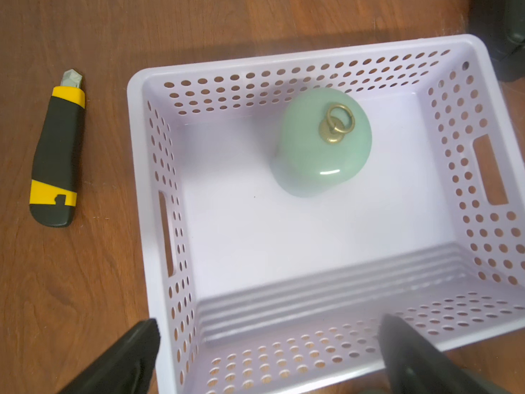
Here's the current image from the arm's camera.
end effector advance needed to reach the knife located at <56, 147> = 177 mm
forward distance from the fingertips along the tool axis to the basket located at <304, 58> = 183 mm
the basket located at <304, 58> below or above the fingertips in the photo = above
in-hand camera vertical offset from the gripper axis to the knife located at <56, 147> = 11 mm up
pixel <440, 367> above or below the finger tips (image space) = below
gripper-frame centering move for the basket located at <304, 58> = 30 mm to the right / 88 mm up
